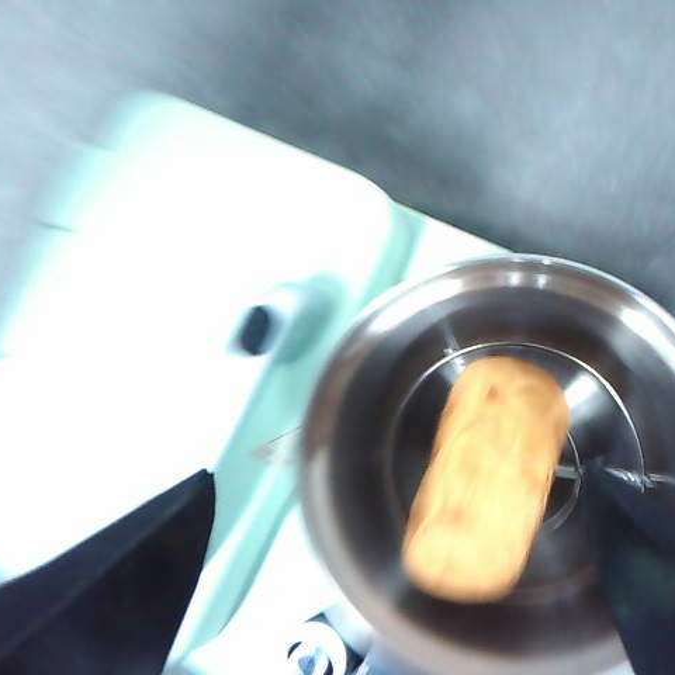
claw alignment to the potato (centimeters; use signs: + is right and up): [2.8, -6.5]
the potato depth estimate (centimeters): 22.4
